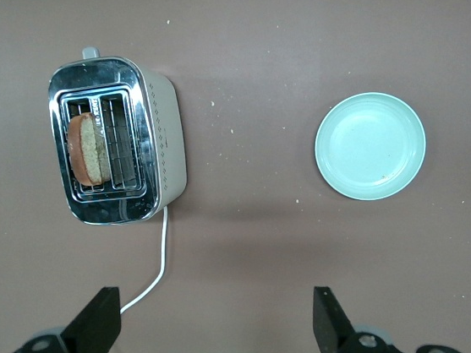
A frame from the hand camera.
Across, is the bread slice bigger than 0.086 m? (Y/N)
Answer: N
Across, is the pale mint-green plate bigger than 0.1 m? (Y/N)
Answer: Y
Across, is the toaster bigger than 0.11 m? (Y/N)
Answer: Y
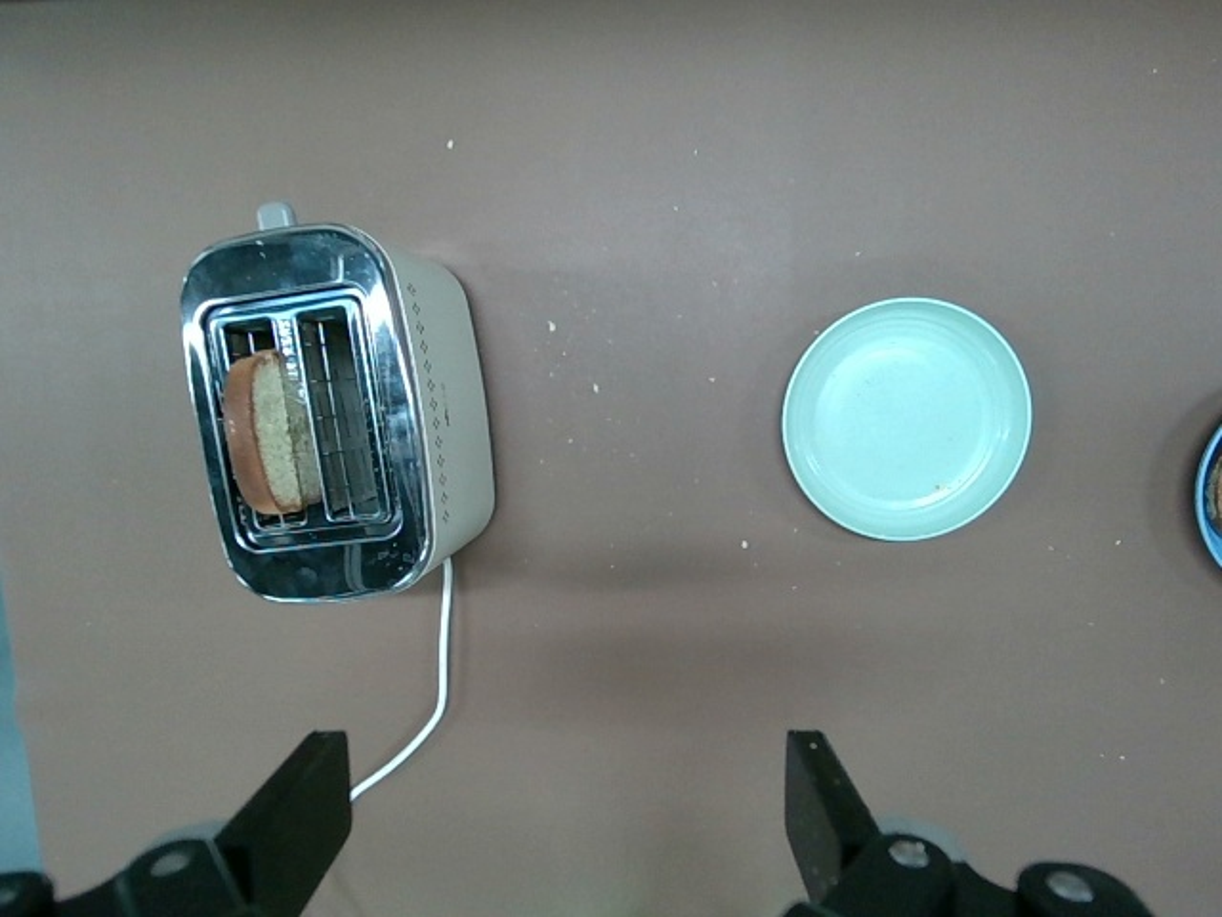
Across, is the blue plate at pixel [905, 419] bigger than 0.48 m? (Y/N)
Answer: N
